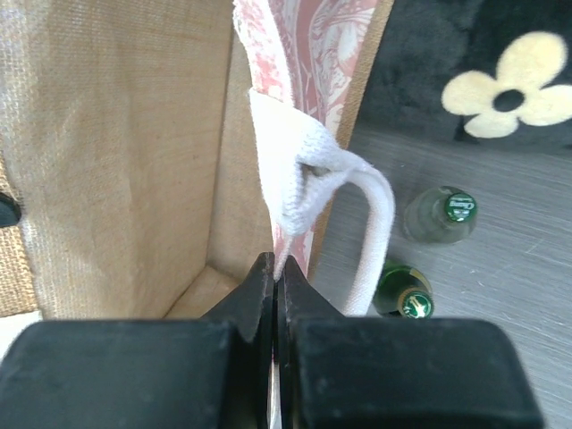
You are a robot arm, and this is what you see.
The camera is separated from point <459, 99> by 311 mm.
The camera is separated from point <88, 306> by 246 mm.
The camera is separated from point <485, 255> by 448 mm.
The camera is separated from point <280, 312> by 87 mm.
